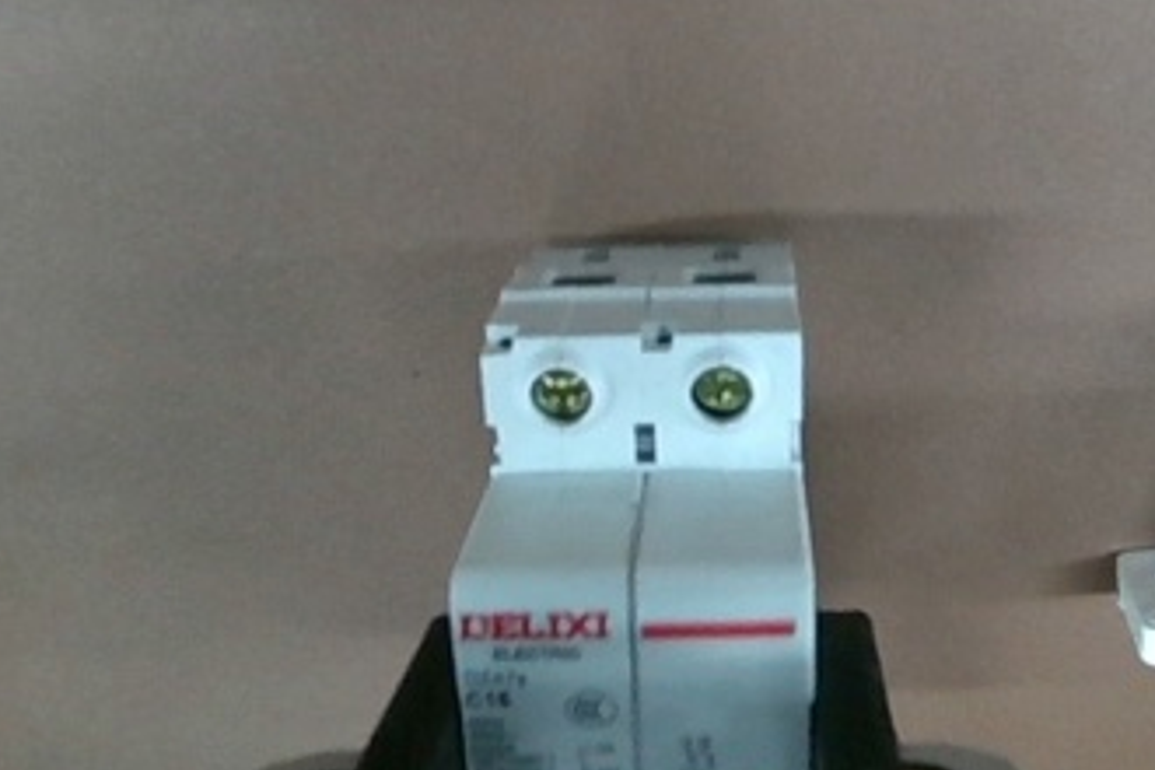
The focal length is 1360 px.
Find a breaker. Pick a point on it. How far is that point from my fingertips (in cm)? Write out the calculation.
Where the fingertips would meet: at (647, 684), depth ~ 16.4 cm
Breaker: at (631, 596), depth ~ 13.4 cm
Ahead = object depth - fingertip depth = 13.4 - 16.4 = -3.0 cm
Right of the fingertips ~ 0.0 cm
Down from the fingertips ~ -2.0 cm
Total distance = sqrt(ahead**2 + right**2 + down**2) = sqrt((-3.0)**2 + 0.0**2 + (-2.0)**2) = 3.6 cm
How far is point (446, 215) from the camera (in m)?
0.190
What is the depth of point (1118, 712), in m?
0.211
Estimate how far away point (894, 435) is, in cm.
19.8
